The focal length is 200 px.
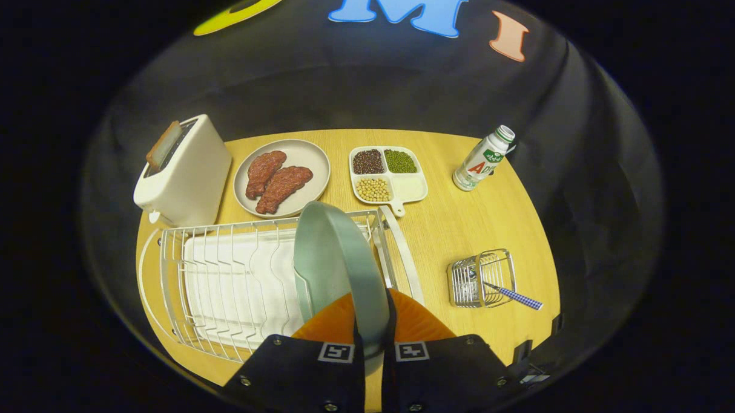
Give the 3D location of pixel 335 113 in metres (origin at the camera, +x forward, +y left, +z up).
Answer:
(0.517, 0.097, 0.311)

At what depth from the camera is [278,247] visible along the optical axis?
293 mm

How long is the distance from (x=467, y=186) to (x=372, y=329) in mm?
421

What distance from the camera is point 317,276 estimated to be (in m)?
0.222

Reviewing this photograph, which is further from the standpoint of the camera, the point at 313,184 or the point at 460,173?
the point at 460,173

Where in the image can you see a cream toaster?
[186, 173]

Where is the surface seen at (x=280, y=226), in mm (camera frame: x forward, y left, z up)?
(313, 149, -37)

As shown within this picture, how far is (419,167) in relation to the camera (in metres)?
0.421

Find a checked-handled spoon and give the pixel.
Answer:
(513, 295)

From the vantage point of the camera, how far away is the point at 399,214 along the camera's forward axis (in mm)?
352

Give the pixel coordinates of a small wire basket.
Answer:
[481,278]

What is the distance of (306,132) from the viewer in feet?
1.539

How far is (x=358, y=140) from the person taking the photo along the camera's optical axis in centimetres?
47.0

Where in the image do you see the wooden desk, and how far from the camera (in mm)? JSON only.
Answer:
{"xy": [468, 225], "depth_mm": 384}

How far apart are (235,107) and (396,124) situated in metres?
0.501

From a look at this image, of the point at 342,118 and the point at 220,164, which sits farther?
the point at 342,118

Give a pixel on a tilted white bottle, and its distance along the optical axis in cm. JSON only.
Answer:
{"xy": [484, 158], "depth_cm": 33.2}

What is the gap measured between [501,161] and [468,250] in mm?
407

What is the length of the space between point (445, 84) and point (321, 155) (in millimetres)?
452

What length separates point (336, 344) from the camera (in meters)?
0.064

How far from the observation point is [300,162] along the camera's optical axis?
0.401 meters

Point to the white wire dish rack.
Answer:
(226,279)
